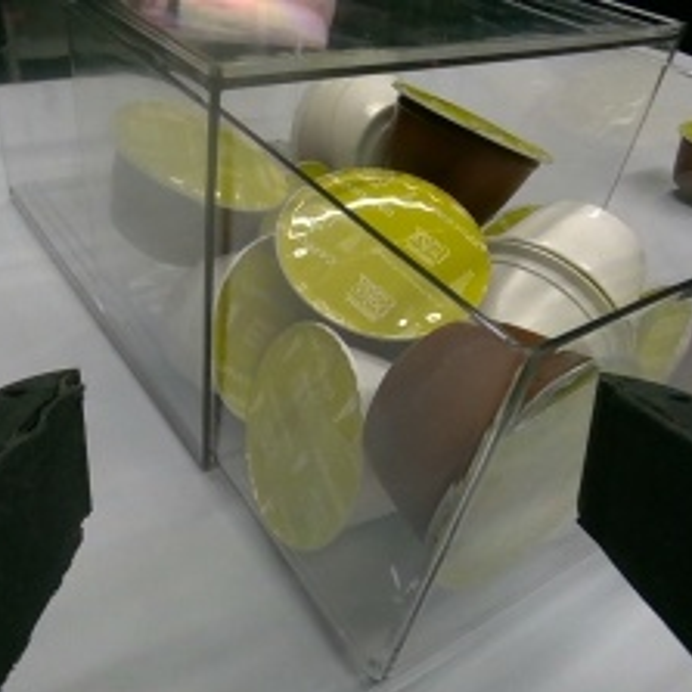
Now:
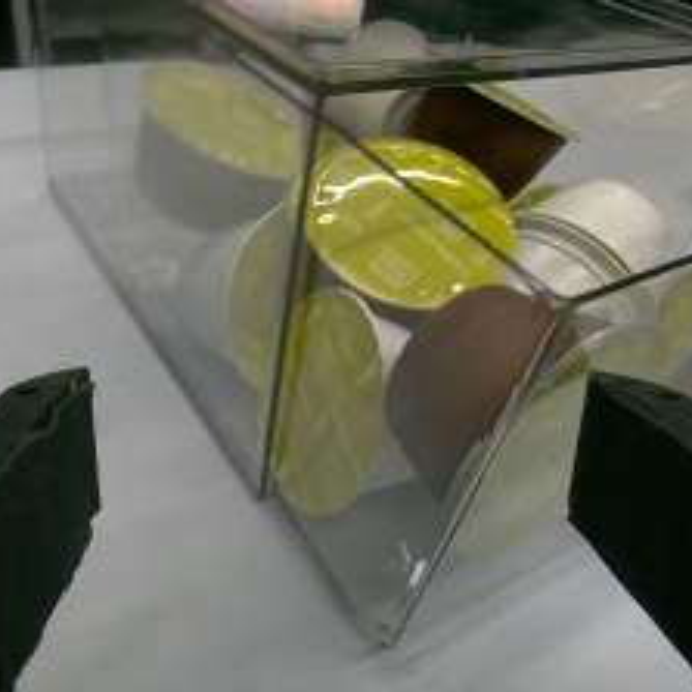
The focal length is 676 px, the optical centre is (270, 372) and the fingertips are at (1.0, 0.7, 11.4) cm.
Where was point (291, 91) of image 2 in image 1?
[202, 95]
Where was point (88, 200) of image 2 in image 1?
[49, 210]
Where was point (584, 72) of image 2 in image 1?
[479, 63]
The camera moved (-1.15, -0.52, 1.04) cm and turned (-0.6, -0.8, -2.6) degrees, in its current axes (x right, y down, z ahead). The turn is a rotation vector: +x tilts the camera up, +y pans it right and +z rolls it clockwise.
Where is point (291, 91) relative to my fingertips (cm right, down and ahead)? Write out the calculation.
Match in image 1: (202, 95)
Lens distortion: small
Corrected for the turn = (202, 95) rotated by (0.6, 0.8, 2.6) degrees = (224, 84)
Parallax in x = 224 - 291 = -67 px
Pixels from centre = 224 - 270 = -46 px
Depth = (focal length * move right - pixels from centre * move ahead) / parallax = (676 * (-1.15) - (-46) * 1.04) / (-67) = (-777.4 - (-47.84)) / (-67) = -729.56 / (-67) = 10.9 cm
Right of the camera = (x - centre x) * depth / focal length = (291 - 270) * 10.9 / 676 = 0.3 cm
Down from the camera = (y - centre y) * depth / focal length = (91 - 372) * 10.9 / 676 = -4.5 cm
From the fingertips = (right, down, depth) - fingertips = (0.3, -4.5, 10.9) - (1.0, 0.7, 11.4) = (-0.7, -5.2, -0.5) cm
Between the fingers? no
